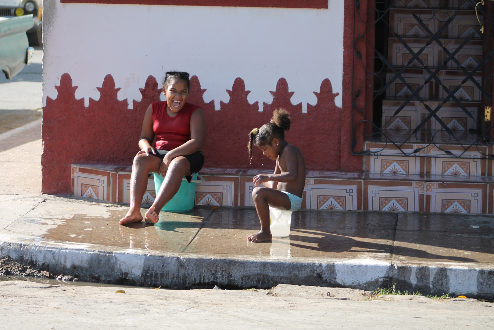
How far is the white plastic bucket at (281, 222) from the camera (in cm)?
842.2
